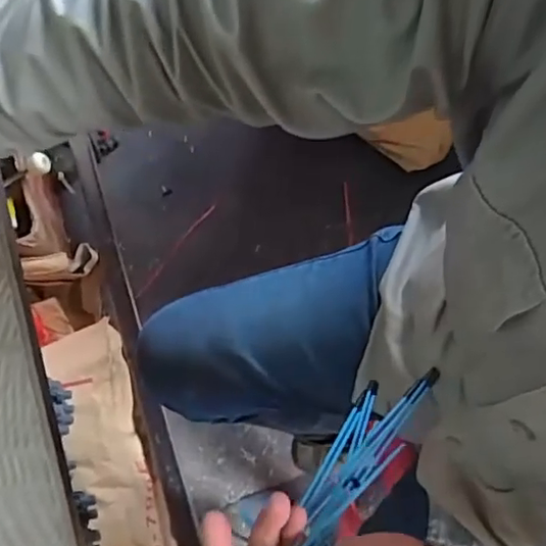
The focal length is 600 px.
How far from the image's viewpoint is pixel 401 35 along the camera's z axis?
0.26 m

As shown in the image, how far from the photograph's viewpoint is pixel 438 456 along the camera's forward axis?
1.521 ft

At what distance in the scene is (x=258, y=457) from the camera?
3.513ft

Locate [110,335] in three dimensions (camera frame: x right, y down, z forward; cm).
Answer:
(-26.8, 10.2, 99.2)

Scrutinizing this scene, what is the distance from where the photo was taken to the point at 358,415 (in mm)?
448

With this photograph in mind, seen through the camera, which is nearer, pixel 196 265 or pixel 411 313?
pixel 411 313

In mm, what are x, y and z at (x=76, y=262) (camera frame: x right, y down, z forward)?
(-337, -18, 1026)

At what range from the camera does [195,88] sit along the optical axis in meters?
0.34

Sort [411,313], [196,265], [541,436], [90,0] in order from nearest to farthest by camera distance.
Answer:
[541,436] → [90,0] → [411,313] → [196,265]

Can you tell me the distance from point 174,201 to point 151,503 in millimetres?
571

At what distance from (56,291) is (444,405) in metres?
0.79

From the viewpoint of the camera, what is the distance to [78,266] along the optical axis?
3.369 feet

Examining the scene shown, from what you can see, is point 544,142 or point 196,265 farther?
point 196,265

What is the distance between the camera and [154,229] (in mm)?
1203

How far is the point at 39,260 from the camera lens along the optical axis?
994 millimetres

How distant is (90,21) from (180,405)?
1.411 feet

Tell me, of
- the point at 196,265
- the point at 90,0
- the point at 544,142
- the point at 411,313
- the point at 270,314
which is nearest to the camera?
the point at 544,142

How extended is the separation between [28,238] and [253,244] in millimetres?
411

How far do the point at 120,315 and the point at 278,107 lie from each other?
76.0cm

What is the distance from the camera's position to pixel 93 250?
3.436 feet

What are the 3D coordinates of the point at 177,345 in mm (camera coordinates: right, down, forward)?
(-97, 73, 612)

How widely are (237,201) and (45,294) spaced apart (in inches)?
15.62

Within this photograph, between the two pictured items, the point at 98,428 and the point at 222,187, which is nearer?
the point at 98,428
